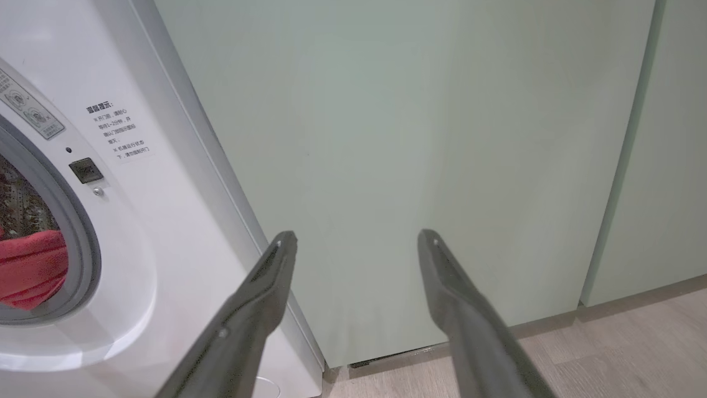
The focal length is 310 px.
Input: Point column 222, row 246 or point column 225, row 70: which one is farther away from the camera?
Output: point column 222, row 246
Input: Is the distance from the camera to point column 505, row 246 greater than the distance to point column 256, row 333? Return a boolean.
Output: true
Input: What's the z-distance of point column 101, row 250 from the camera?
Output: approximately 13.6 in
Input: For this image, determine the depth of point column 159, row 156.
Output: approximately 10.8 in
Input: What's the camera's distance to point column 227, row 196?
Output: approximately 12.6 in
